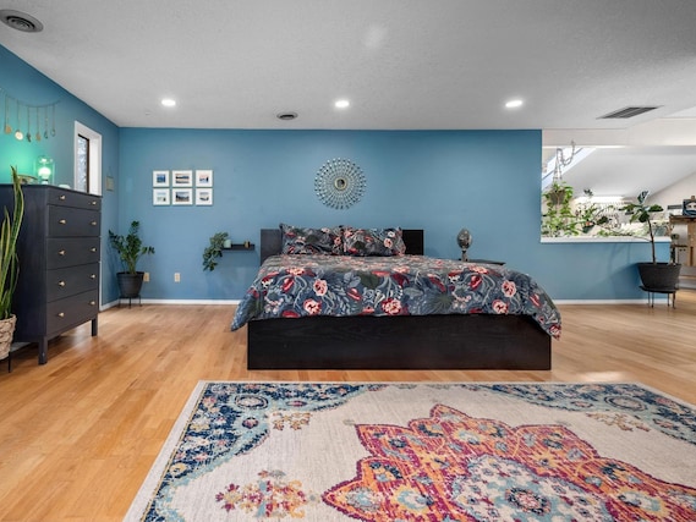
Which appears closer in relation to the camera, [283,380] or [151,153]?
[283,380]

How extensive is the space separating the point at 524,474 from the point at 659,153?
24.4ft

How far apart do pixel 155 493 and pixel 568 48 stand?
12.1 feet

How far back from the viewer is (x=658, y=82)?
3.79m

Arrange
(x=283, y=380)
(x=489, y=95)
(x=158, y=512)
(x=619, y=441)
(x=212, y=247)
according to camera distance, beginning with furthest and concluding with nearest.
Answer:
(x=212, y=247), (x=489, y=95), (x=283, y=380), (x=619, y=441), (x=158, y=512)

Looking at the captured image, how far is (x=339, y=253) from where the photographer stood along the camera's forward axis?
4433mm

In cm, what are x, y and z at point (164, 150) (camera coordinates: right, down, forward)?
(-235, -141, 503)

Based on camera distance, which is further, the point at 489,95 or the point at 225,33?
the point at 489,95

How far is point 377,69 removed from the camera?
334 cm

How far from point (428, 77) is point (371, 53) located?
735 millimetres

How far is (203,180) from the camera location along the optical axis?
5.09 m

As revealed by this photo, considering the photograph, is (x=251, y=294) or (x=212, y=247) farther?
(x=212, y=247)

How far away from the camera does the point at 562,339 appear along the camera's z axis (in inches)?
140

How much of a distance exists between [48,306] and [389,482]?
8.36 ft

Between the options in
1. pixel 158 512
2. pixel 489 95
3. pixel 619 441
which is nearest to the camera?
pixel 158 512

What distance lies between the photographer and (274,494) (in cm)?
131

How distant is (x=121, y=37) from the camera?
8.94 ft

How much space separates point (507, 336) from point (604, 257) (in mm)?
3758

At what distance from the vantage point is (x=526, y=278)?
2717 mm

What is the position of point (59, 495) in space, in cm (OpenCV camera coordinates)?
(-95, 77, 128)

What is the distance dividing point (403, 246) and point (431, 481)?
3333 mm

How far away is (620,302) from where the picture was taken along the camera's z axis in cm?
555

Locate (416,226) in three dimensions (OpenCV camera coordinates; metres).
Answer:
(0.90, -0.46, 5.35)
